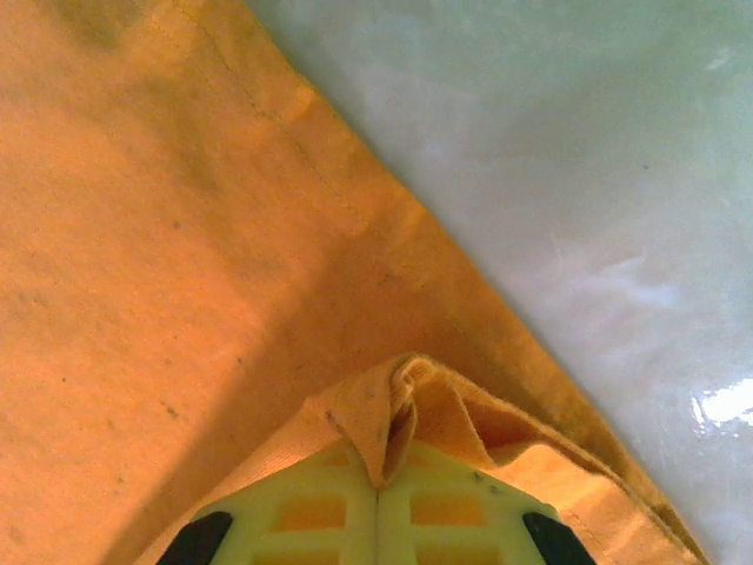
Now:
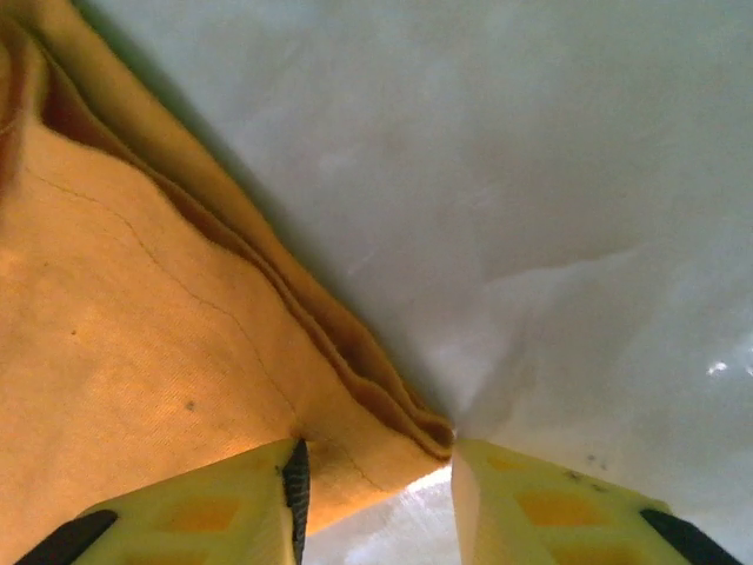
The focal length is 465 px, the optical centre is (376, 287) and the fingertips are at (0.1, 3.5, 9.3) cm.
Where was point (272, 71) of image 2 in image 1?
[630, 328]
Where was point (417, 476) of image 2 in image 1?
out of view
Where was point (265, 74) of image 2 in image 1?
[623, 329]
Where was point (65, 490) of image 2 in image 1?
out of view
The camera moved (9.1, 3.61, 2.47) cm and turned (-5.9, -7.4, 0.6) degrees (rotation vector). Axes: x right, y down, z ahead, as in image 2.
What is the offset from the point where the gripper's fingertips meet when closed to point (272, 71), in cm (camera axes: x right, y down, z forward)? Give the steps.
Match in image 1: (630, 328)
Lens distortion: small
Corrected for the turn = (630, 328) rotated by (5.9, 7.4, -0.6) degrees = (713, 278)
Disparity in x = 713 − 272 = 441 px
Pixels from centre = 713 − 376 = 337 px
Depth = (focal length × move right − pixels from centre × move ahead) ÷ disparity = (465 × 9.1 − 337 × 2.47) ÷ 441 = (4231.5 − 832.39) ÷ 441 = 3399.11 ÷ 441 = 7.7 cm
Right of the camera = (x − centre x) × depth ÷ focal length = (272 − 376) × 7.7 ÷ 465 = -1.7 cm
Down from the camera = (y − centre y) × depth ÷ focal length = (71 − 287) × 7.7 ÷ 465 = -3.6 cm
From the fingertips = (right, down, depth) − fingertips = (-1.7, -3.6, 7.7) − (0.1, 3.5, 9.3) = (-1.8, -7.1, -1.6) cm
Would closing now pinch that exact spot? no
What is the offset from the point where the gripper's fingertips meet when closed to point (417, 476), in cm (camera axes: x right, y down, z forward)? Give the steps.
Match in image 1: out of view, so can't triangulate
Depth ≈ 9.3 cm
Right of the camera = (x − centre x) × depth ÷ focal length = (417 − 376) × 9.3 ÷ 465 = 0.8 cm
Down from the camera = (y − centre y) × depth ÷ focal length = (476 − 287) × 9.3 ÷ 465 = 3.8 cm
From the fingertips = (right, down, depth) − fingertips = (0.8, 3.8, 9.3) − (0.1, 3.5, 9.3) = (0.7, 0.3, 0.0) cm
Would closing now pinch that exact spot? yes
